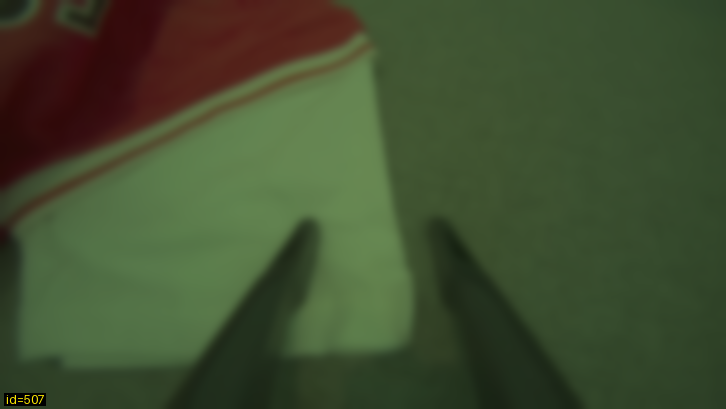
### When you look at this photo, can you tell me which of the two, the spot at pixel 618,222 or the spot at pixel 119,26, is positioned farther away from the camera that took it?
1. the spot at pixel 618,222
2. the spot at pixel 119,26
2.

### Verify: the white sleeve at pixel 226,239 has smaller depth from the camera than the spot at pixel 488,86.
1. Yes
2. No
1.

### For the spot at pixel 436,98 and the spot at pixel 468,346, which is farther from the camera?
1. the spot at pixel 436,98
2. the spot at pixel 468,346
1.

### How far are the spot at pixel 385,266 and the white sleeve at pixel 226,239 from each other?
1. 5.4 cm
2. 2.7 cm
1.

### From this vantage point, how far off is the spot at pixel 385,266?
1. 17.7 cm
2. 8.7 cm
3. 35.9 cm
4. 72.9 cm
2.

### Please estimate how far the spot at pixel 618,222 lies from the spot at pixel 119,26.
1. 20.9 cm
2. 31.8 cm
1.

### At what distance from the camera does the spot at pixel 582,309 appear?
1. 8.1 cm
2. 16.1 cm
1.

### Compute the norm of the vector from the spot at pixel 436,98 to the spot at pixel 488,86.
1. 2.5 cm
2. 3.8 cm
1.

